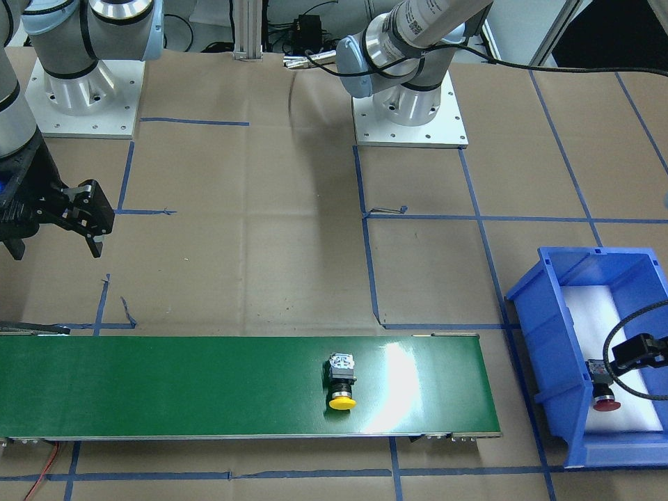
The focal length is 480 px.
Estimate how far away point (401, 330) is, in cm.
86.6
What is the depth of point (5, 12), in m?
0.40
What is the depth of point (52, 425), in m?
0.69
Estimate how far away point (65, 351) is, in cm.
74.5
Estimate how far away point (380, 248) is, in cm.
94.9
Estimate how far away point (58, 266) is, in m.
0.90
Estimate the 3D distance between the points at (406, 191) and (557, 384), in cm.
46.3
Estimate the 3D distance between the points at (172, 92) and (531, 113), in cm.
85.6
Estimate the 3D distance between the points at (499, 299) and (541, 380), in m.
0.16
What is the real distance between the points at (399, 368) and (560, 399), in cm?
25.7
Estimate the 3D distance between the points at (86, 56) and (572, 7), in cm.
171.3
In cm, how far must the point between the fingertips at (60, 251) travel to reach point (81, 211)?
7.5
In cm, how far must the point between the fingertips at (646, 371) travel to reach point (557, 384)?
11.7
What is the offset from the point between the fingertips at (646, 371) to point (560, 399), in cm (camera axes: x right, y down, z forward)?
-9.0, 5.8, 5.9
